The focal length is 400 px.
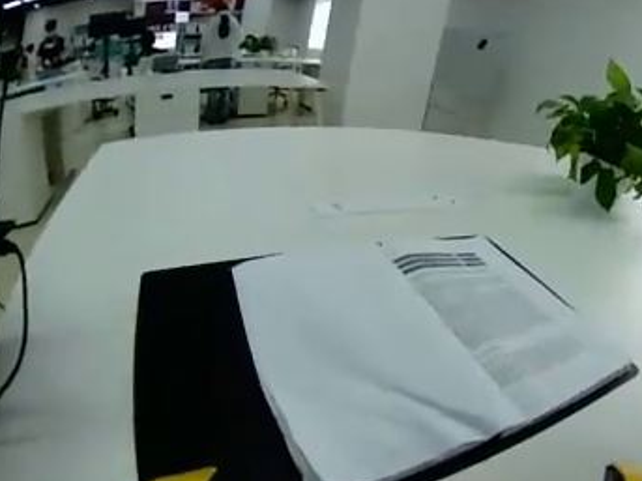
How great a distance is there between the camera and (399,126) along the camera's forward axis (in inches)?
124.48

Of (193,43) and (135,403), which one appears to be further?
(193,43)

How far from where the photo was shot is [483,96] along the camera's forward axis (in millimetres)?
3102

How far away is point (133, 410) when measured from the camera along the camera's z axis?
27.2 cm

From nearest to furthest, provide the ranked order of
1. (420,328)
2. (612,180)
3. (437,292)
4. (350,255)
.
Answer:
1. (420,328)
2. (437,292)
3. (350,255)
4. (612,180)

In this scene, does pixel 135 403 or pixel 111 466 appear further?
pixel 135 403

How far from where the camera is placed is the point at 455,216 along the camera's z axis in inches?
25.49

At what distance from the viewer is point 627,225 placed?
0.762m

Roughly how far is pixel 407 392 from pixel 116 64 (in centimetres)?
582.4

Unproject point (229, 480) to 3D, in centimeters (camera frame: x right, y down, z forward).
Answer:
(-7.1, 15.6, 22.8)

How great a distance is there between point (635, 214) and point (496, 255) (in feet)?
2.393

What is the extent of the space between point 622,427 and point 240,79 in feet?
8.897

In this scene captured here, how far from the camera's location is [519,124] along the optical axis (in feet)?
9.218

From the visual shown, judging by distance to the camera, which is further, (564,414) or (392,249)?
(392,249)

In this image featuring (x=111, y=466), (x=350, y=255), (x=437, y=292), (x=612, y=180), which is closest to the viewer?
(x=111, y=466)

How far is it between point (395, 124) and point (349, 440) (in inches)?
123.99

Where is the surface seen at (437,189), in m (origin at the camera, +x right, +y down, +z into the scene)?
(0.226, -0.104, 0.757)

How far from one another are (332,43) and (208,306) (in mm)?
3063

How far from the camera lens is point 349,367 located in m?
0.322

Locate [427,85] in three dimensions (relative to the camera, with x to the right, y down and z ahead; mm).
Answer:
(820, -1319, 3040)

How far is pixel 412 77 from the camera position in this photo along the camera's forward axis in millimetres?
2957

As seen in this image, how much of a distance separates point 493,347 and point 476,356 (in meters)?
0.025

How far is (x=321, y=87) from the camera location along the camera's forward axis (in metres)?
2.459
